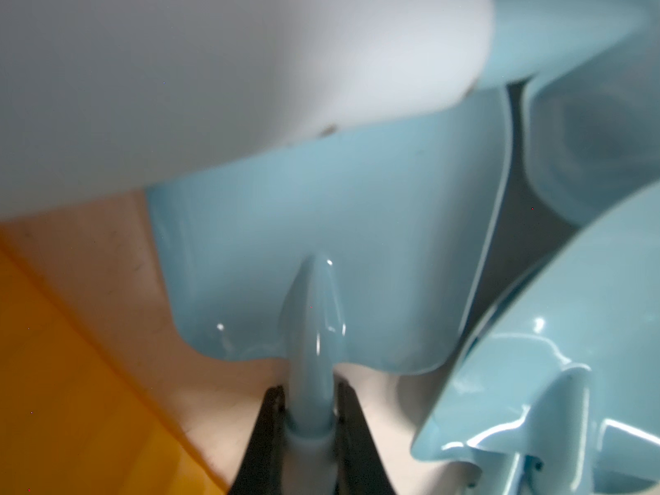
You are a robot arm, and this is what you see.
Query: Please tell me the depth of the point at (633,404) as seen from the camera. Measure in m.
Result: 0.078 m
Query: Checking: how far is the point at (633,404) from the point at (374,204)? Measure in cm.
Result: 8.4 cm
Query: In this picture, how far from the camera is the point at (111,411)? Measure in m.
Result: 0.084 m
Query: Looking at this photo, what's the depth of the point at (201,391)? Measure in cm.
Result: 9.9 cm
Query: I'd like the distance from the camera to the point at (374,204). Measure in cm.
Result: 6.4 cm
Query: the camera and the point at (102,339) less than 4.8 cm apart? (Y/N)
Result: N
